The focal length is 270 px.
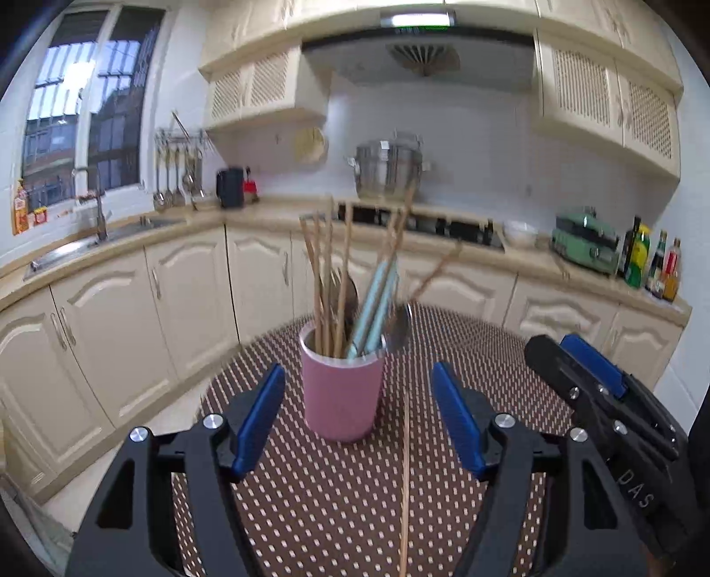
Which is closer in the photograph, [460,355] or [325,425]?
[325,425]

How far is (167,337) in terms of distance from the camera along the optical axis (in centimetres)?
95.3

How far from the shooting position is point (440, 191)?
1.220 meters

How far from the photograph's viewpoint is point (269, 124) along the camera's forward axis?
1.370 meters

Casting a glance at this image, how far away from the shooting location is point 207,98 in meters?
1.212

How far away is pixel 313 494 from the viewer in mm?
198

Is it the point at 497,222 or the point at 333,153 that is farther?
the point at 333,153

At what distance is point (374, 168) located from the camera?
0.970 metres

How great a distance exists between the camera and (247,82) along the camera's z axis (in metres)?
1.081

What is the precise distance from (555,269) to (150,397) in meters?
1.602

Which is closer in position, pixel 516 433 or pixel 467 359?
pixel 516 433

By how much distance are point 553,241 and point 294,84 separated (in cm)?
136.5

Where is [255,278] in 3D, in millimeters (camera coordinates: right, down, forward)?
(-451, -83, 1158)

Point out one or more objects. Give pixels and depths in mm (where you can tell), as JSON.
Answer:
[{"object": "cup", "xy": [340, 395], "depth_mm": 224}, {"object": "counter", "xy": [488, 364], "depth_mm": 389}, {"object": "metal spoon", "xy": [397, 329]}, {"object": "pale blue handle", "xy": [369, 299], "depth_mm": 265}]

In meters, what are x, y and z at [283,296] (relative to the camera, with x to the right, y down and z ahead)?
(-0.310, -0.003, 1.122)

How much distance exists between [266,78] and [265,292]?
113.2cm

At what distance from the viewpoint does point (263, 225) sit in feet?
3.407

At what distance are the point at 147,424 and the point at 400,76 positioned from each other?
2.026 m
